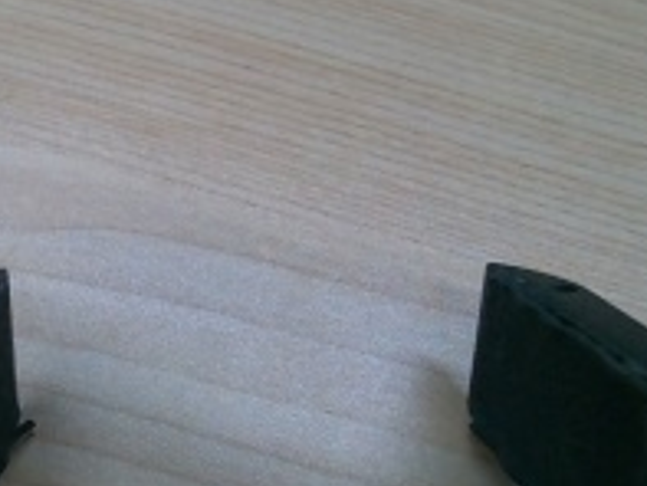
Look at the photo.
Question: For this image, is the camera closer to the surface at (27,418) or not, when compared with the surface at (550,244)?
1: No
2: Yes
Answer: 2

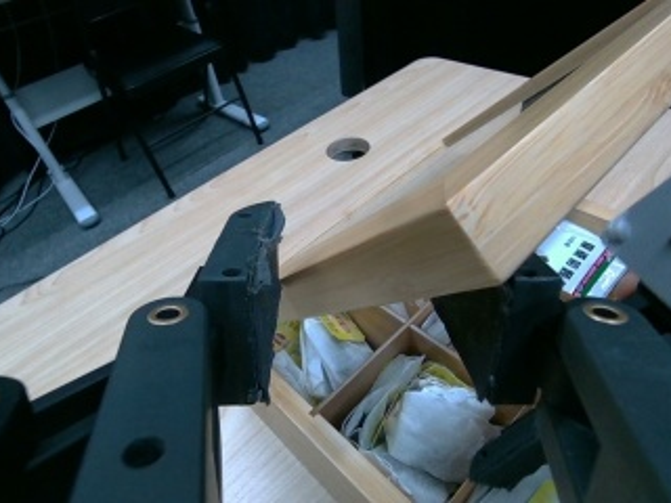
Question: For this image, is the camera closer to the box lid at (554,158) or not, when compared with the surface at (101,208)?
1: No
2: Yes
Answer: 2

